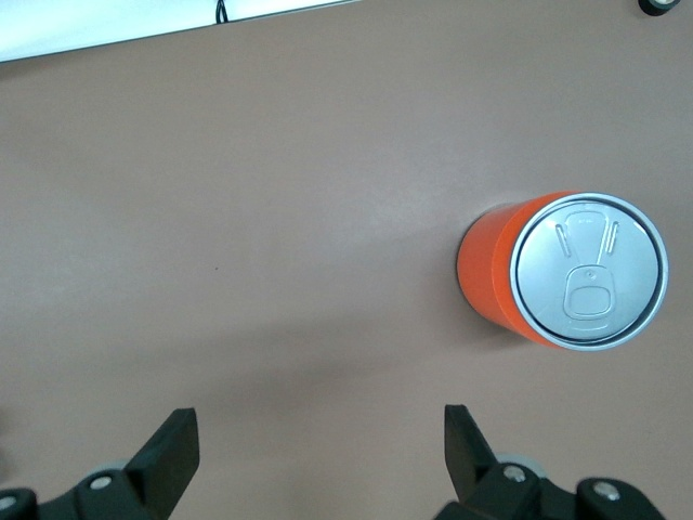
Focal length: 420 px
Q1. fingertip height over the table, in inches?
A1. approximately 19.0 inches

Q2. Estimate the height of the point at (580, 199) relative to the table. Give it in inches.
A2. approximately 7.9 inches

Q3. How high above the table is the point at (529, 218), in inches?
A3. approximately 7.7 inches

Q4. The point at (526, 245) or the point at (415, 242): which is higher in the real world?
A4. the point at (526, 245)

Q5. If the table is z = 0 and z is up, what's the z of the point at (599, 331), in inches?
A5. approximately 7.9 inches

